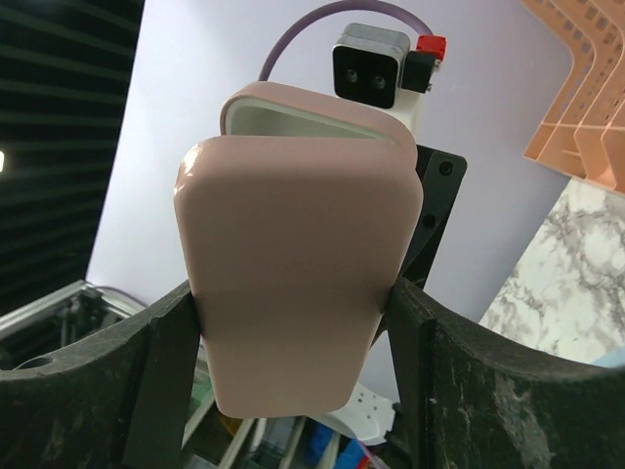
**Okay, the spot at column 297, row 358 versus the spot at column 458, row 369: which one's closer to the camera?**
spot at column 458, row 369

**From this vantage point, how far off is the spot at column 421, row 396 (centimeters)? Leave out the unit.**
10.7

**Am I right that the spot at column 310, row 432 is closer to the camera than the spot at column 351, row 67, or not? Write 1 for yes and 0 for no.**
0

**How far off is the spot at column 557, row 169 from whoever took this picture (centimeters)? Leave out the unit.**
61.5

